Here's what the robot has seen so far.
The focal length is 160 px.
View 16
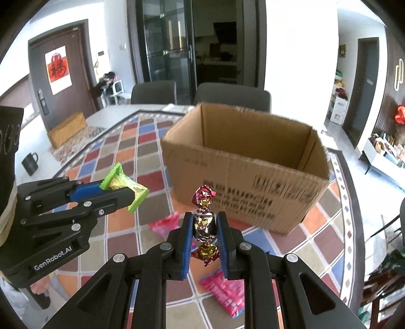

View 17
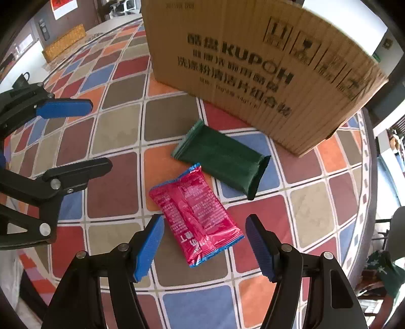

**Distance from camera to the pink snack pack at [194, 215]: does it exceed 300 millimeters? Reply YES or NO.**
NO

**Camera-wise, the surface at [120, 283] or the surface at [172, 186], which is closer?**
surface at [120, 283]

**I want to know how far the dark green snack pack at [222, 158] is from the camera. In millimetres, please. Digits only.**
148

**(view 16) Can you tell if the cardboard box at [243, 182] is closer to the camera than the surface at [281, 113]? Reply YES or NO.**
YES

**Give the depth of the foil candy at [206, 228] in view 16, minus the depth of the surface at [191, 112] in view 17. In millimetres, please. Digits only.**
-77

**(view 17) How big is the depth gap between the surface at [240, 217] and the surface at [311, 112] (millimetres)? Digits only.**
39

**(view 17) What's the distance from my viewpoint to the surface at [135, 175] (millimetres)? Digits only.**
151

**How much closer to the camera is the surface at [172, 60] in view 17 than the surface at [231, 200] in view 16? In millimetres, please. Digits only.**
85

